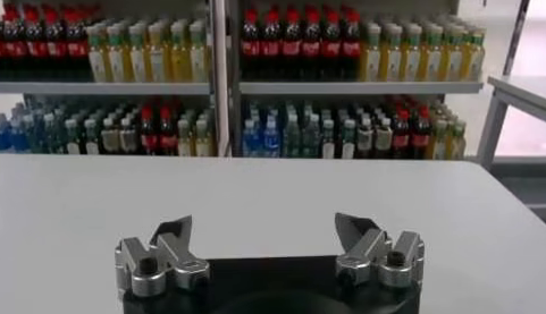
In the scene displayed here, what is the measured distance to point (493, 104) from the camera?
1226 mm

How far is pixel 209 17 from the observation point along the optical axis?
1190 millimetres

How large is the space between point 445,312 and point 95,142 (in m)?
1.438

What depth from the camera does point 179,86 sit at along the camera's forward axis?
1.360 meters

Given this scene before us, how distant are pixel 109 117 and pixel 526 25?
1995 mm

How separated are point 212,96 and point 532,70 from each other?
67.07 inches

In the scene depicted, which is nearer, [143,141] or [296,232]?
[296,232]

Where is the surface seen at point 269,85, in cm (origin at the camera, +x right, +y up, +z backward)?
(-1.2, 25.3, -134.9)

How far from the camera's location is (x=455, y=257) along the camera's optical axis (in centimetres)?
38.4

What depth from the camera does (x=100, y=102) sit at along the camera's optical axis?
164.3 centimetres

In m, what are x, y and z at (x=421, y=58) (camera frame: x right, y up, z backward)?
(0.532, 0.353, -1.353)

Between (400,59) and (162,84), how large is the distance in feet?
2.814

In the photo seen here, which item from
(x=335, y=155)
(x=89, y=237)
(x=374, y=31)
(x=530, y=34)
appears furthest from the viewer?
(x=530, y=34)

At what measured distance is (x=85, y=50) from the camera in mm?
1356

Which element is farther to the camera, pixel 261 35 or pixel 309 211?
pixel 261 35

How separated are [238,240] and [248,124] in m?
1.063

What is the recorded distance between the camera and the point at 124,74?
1.375 metres

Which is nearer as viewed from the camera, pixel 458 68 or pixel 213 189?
pixel 213 189

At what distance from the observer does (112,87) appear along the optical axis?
1363 mm

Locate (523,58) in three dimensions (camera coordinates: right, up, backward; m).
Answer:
(1.283, 0.504, -1.924)

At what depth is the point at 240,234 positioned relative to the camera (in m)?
0.418

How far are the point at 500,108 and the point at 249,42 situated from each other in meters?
0.861

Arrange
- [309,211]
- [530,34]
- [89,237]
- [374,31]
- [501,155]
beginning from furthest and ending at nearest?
[501,155] → [530,34] → [374,31] → [309,211] → [89,237]
